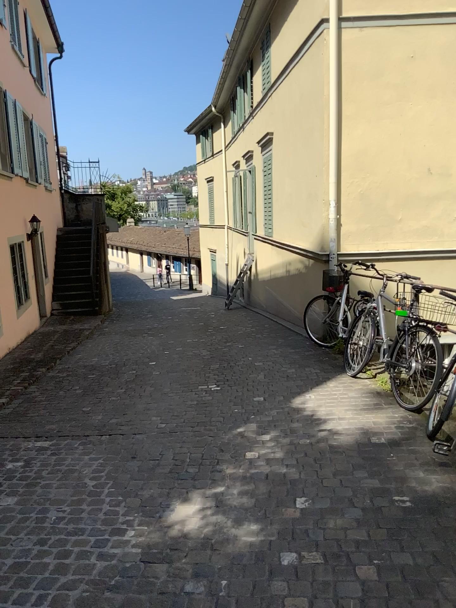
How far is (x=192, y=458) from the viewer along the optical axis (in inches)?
134

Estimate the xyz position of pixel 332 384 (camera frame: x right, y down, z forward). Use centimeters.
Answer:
(102, 81, 498)

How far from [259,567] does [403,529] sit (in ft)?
2.45

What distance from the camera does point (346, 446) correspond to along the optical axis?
11.3ft

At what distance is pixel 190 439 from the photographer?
377 cm

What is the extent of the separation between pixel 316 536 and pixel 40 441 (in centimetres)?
240

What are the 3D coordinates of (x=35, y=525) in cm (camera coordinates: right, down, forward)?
(-102, 118, 268)

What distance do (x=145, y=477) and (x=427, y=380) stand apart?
261cm

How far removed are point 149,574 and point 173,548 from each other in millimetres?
202

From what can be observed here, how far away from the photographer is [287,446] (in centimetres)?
352

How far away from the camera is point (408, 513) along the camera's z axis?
2582 mm

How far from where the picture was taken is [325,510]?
104 inches

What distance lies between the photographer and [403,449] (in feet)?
11.0

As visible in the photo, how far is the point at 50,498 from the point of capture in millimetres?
2959

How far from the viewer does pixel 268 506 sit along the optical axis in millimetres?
2736

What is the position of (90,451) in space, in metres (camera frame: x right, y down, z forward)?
(-1.00, 1.08, 3.66)
